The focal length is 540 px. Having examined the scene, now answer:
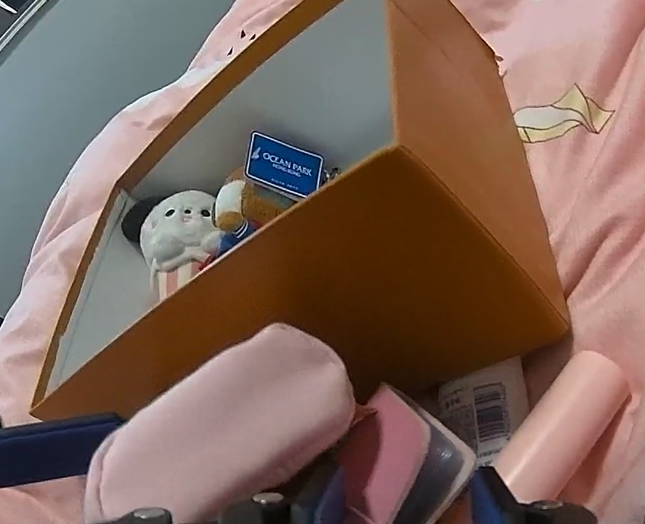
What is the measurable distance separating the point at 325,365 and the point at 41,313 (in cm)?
33.9

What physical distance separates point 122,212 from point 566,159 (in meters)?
0.34

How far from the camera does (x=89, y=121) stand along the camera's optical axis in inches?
59.87

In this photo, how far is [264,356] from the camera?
5.77 inches

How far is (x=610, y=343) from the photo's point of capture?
194 millimetres

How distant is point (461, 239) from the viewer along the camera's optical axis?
0.17 meters

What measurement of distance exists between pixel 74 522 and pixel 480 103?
0.35 m

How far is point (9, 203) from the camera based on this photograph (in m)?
1.36

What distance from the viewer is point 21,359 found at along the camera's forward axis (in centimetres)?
37.5

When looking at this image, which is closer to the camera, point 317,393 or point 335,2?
point 317,393

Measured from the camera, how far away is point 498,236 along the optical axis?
0.571 ft

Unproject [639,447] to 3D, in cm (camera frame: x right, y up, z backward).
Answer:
(10.6, -6.0, -15.5)

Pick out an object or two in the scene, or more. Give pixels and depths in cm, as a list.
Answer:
- pouch (223, 419): 13.9 cm
- blue tag (283, 163): 38.5 cm
- pale pink tube (563, 419): 17.7 cm
- pink case (411, 463): 13.3 cm

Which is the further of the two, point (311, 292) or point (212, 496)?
point (311, 292)

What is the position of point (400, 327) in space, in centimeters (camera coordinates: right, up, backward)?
(3.0, -2.5, -20.8)

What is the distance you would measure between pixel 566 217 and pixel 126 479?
21.5cm

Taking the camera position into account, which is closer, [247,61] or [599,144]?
[599,144]

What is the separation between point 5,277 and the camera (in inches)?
53.01
